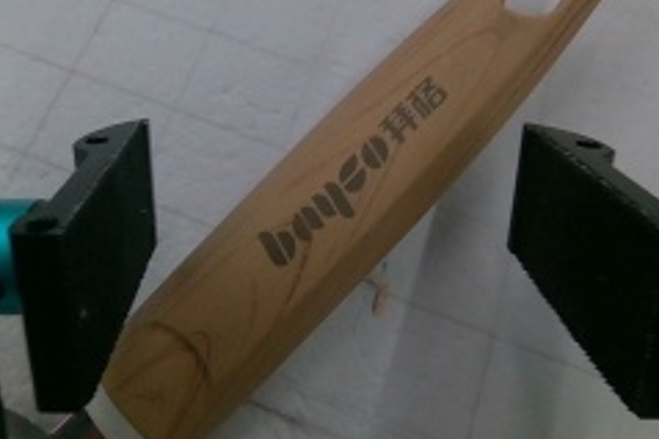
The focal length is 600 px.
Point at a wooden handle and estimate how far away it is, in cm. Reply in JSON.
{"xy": [368, 180], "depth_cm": 9.7}
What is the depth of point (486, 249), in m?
0.115
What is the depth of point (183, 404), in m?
0.088
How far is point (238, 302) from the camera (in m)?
0.091
